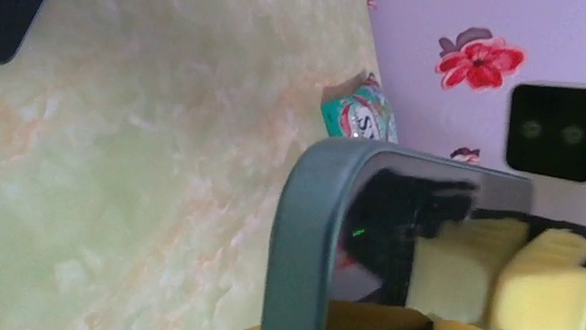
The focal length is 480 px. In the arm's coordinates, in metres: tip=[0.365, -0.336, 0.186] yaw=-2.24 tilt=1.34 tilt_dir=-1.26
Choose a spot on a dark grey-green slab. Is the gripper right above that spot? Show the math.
Dark grey-green slab: at (293, 288)
Where the gripper would land: left of the picture
Gap right in the picture ~ -0.044 m (as if seen from straight overhead; perspective puts the point's pixel right of the landing spot)
Gap up in the picture ~ -0.003 m
Picture right, in the arm's axes = (cos(yaw), sin(yaw)) = (cos(-2.24), sin(-2.24)) = (-0.620, -0.784)
Picture up, in the arm's axes = (-sin(yaw), cos(yaw)) = (0.784, -0.620)
Move = gap right * picture right + gap up * picture up = -0.044 * (-0.620, -0.784) + (-0.003) * (0.784, -0.620) = (0.025, 0.036) m
New position = tip + move = (0.365, -0.336) + (0.025, 0.036) = (0.390, -0.300) m
Length of the move = sqrt(0.025**2 + 0.036**2) = 0.044 m
Lined up (within 0.02 m)? 0.044 >= 0.02, so no
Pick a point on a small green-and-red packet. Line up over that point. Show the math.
Small green-and-red packet: at (360, 113)
Where the gripper would land: left of the picture
Gap right in the picture ~ 0.307 m
Gap up in the picture ~ 0.247 m
Picture right, in the arm's axes = (cos(yaw), sin(yaw)) = (cos(-2.24), sin(-2.24)) = (-0.620, -0.784)
Picture up, in the arm's axes = (-sin(yaw), cos(yaw)) = (0.784, -0.620)
Move = gap right * picture right + gap up * picture up = 0.307 * (-0.620, -0.784) + 0.247 * (0.784, -0.620) = (0.003, -0.394) m
New position = tip + move = (0.365, -0.336) + (0.003, -0.394) = (0.368, -0.730) m
Length of the move = sqrt(0.003**2 + (-0.394)**2) = 0.394 m
Lined up before the move (within 0.02 m)? 0.394 >= 0.02, so no
